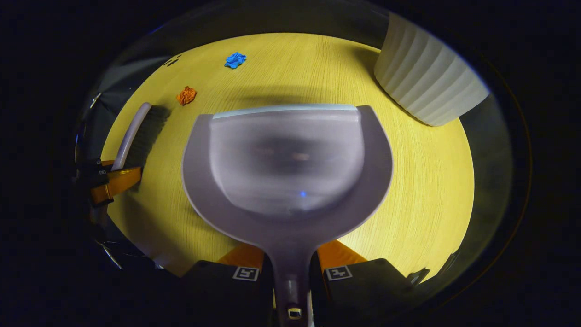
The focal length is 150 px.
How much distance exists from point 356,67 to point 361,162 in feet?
0.74

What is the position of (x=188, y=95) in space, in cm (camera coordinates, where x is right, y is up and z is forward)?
(-17.2, 13.4, 18.1)

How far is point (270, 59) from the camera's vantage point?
0.714ft

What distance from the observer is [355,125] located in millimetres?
164

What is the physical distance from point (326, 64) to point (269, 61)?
4.24 inches

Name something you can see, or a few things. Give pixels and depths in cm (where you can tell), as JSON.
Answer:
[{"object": "white ribbed garbage bin", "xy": [427, 76]}, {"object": "dustpan", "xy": [289, 164], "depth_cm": 15.8}]

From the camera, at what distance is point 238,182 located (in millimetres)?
154

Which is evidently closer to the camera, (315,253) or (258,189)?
(315,253)

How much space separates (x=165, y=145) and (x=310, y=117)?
0.23 meters

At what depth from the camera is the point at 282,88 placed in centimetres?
19.1

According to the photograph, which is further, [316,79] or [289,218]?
[316,79]

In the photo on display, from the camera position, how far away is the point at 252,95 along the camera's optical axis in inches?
7.43

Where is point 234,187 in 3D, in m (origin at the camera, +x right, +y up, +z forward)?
(-0.062, -0.029, 0.152)

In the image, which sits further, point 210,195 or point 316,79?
point 316,79

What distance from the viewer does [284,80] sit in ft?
0.64

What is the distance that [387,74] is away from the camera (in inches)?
5.86

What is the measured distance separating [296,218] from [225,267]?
94 millimetres

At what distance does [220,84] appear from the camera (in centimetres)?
20.0
